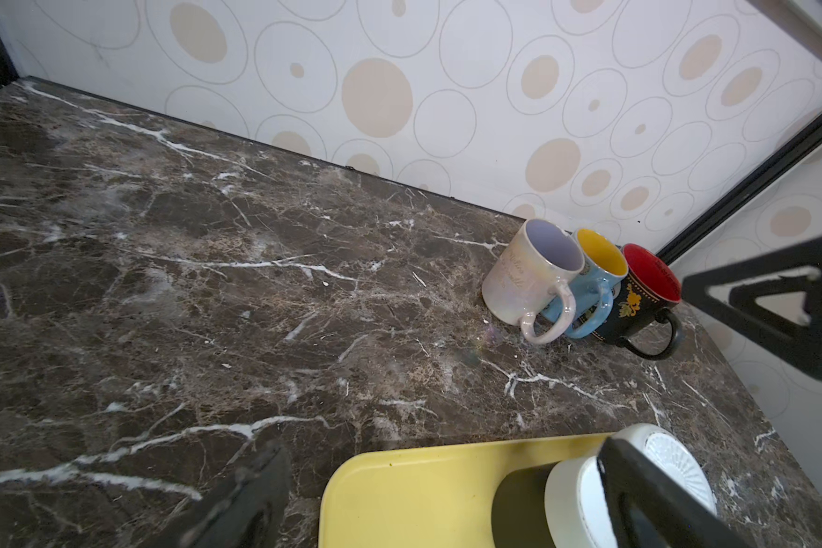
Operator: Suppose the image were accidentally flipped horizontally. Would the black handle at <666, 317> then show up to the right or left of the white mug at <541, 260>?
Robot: Left
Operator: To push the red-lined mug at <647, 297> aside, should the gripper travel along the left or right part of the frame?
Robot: Right
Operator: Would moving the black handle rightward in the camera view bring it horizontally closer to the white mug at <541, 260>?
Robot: No
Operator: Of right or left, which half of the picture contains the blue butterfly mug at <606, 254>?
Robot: Right
